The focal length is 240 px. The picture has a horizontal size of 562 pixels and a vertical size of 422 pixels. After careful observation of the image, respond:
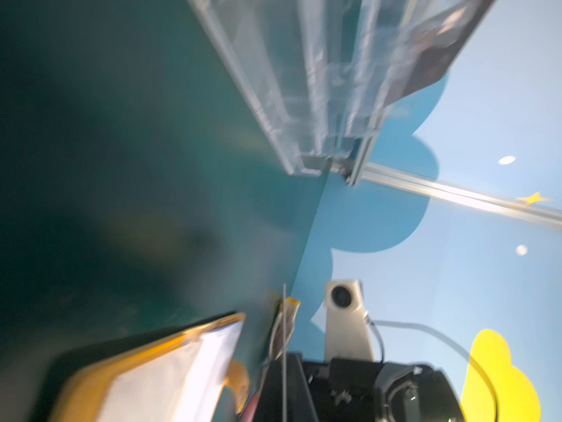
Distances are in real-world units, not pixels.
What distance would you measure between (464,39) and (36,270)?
24.9 cm

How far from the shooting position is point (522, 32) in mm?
377

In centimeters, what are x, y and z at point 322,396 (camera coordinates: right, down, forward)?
(3.8, 16.0, 20.3)

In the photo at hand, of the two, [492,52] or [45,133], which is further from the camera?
[492,52]

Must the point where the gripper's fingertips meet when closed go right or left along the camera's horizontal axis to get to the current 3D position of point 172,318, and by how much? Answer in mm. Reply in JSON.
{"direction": "left", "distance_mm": 50}

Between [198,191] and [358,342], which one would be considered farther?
[358,342]

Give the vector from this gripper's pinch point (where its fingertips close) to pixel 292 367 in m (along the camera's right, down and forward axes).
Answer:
(0.005, -0.007, -0.009)

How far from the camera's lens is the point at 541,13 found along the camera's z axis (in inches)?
13.89

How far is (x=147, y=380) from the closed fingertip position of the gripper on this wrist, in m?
0.05

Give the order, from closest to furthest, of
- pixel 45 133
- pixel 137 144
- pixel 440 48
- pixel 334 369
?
pixel 45 133, pixel 137 144, pixel 440 48, pixel 334 369

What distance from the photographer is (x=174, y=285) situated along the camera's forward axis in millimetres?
102

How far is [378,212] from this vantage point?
75.1 centimetres

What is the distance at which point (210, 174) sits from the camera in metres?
0.11

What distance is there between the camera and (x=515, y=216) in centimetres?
70.0

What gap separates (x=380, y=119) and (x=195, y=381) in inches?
9.62

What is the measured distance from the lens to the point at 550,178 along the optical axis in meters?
0.58

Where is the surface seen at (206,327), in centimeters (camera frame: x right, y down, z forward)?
(-4.6, 6.7, 14.0)

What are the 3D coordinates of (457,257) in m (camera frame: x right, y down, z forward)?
(0.519, 0.130, 0.682)

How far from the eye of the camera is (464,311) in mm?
634

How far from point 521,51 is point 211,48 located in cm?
53.6

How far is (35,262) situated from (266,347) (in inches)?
18.34

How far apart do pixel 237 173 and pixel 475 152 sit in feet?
2.28

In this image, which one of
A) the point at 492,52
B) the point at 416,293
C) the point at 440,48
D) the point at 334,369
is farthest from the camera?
the point at 416,293

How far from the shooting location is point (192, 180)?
98 mm

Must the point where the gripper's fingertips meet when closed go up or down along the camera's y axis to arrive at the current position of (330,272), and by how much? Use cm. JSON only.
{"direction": "down", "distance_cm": 12.1}

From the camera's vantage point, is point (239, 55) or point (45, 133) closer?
point (45, 133)

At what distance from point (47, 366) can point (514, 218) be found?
994 millimetres
